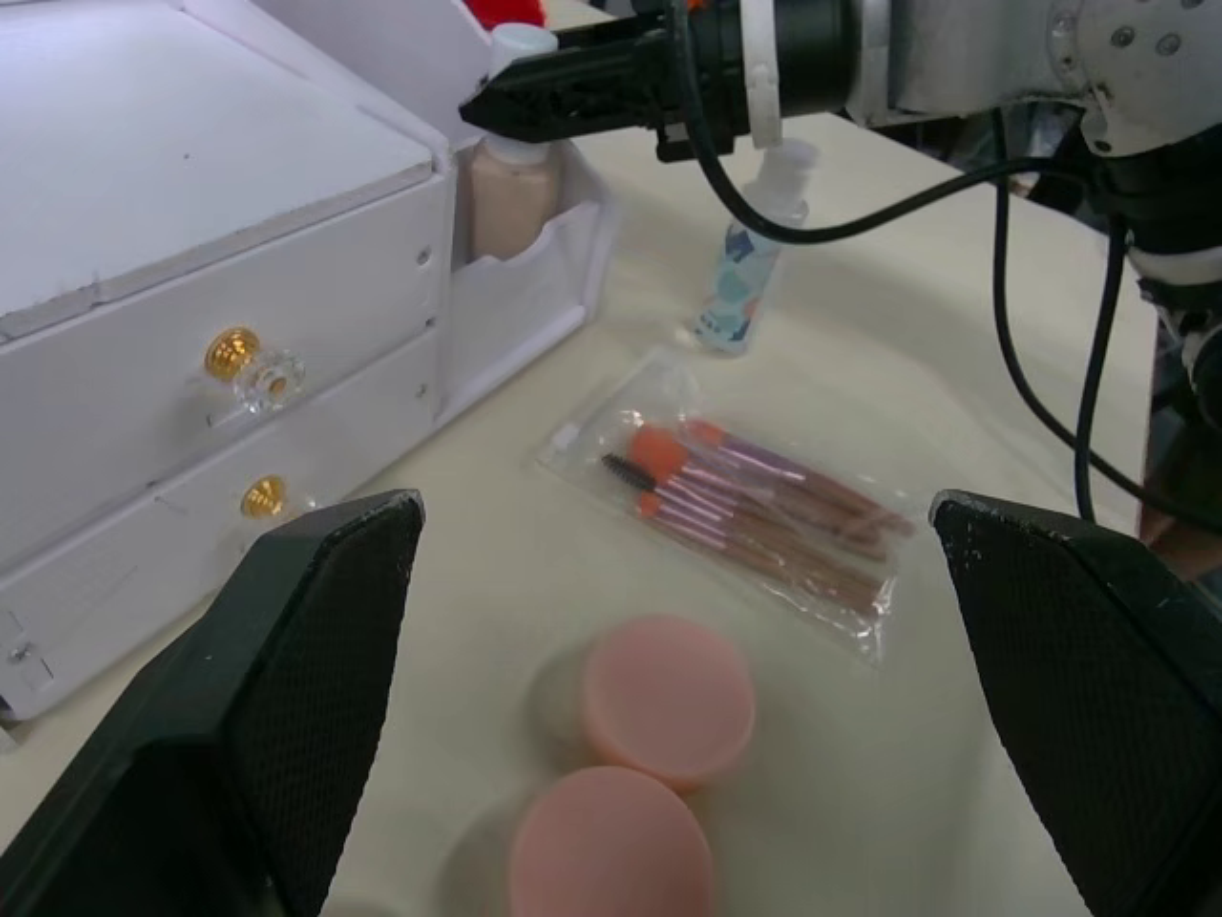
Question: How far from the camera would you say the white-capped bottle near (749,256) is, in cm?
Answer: 34.2 centimetres

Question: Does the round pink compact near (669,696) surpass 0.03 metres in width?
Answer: yep

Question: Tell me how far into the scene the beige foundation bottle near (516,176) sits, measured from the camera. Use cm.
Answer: 29.1 centimetres

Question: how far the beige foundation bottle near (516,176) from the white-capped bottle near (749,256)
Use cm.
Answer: 11.3 centimetres

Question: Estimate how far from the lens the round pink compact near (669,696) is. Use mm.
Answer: 234 millimetres

